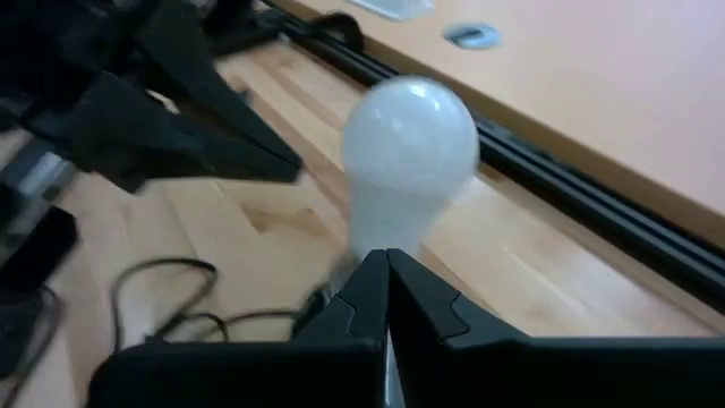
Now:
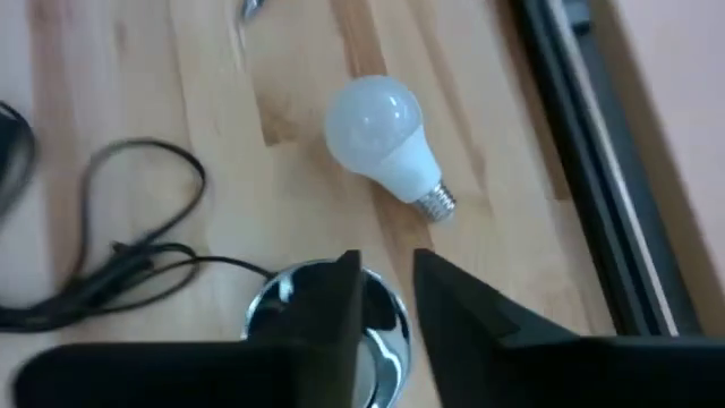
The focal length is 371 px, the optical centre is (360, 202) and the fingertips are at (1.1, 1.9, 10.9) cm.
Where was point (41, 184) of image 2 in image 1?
[66, 331]
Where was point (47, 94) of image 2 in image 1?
[69, 270]
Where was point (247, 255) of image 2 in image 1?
[263, 309]
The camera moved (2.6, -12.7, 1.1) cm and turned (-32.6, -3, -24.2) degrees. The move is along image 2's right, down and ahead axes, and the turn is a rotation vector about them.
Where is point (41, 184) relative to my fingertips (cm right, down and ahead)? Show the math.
Same point in image 1: (66, 331)
Lens distortion: small
With the camera's turn undone = (66, 331) rotated by (32.6, 3, 24.2) degrees = (98, -13)
Disparity in y = -13 − 184 = -197 px
Pixels from centre = -13 − 202 = -215 px
Depth = (focal length × move down − pixels from centre × move ahead) / disparity = (371 × (-12.7) − (-215) × 1.1) / (-197) = (-4711.7 − (-236.5)) / (-197) = -4475.2 / (-197) = 22.7 cm
Right of the camera ≈ -19.9 cm
Down from the camera ≈ -1.1 cm
Offset = (right, down, depth) − fingertips = (-19.9, -1.1, 22.7) − (1.1, 1.9, 10.9) = (-21.0, -3.0, 11.8) cm
Would the fingertips close on that exact spot? no
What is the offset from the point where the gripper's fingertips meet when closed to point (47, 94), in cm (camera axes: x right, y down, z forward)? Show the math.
Same point in image 1: (69, 270)
Lens distortion: small
With the camera's turn undone = (69, 270) rotated by (32.6, 3, 24.2) degrees = (101, -85)
Disparity in y = -85 − 94 = -179 px
Pixels from centre = -85 − 202 = -287 px
Depth = (focal length × move down − pixels from centre × move ahead) / disparity = (371 × (-12.7) − (-287) × 1.1) / (-179) = (-4711.7 − (-315.7)) / (-179) = -4396 / (-179) = 24.6 cm
Right of the camera ≈ -21.2 cm
Down from the camera ≈ -7.2 cm
Offset = (right, down, depth) − fingertips = (-21.2, -7.2, 24.6) − (1.1, 1.9, 10.9) = (-22.3, -9.1, 13.7) cm
Would the fingertips close on that exact spot? no
